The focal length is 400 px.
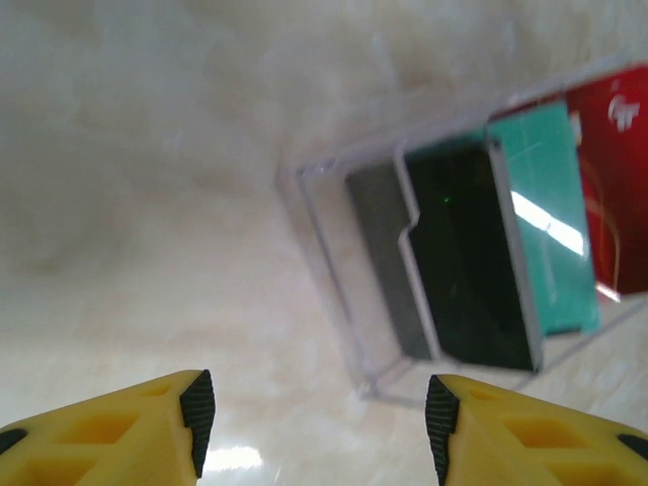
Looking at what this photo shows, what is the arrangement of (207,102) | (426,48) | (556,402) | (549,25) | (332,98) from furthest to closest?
(556,402)
(549,25)
(426,48)
(332,98)
(207,102)

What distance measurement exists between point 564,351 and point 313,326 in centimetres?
19.3

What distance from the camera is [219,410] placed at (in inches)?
5.64

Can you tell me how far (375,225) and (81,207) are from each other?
0.10 metres

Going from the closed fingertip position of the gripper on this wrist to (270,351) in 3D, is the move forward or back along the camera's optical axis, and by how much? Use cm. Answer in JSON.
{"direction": "forward", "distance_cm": 5.8}

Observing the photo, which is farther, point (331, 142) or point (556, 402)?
point (556, 402)

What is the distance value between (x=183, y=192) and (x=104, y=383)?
0.07 meters

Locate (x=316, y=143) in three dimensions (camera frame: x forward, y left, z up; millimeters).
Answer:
(153, 0, 40)

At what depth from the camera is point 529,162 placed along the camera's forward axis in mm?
135

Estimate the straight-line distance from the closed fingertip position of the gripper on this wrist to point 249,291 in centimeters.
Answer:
6.0

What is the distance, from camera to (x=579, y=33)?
23.2 cm

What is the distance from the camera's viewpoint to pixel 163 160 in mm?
126

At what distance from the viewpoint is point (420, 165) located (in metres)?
0.13

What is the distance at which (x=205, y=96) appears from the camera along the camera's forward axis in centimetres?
13.1

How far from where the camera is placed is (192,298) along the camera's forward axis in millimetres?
135

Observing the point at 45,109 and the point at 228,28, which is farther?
the point at 228,28

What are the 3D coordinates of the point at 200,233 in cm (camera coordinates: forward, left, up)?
(13.4, 3.9, 0.4)

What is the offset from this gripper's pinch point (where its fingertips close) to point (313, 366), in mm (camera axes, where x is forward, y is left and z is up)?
(68, 2, -14)

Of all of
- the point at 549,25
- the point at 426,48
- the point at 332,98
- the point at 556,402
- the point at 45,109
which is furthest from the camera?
the point at 556,402

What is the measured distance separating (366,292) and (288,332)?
0.04 metres

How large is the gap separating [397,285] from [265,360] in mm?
62

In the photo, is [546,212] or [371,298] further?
[371,298]

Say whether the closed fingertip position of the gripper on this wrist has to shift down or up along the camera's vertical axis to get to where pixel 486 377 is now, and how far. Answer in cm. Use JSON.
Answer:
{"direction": "down", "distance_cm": 3.8}

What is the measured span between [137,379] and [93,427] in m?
0.06

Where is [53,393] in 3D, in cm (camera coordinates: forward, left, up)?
(11.7, 7.9, -4.4)

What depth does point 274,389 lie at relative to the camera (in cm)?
15.4

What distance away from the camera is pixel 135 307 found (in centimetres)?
12.6
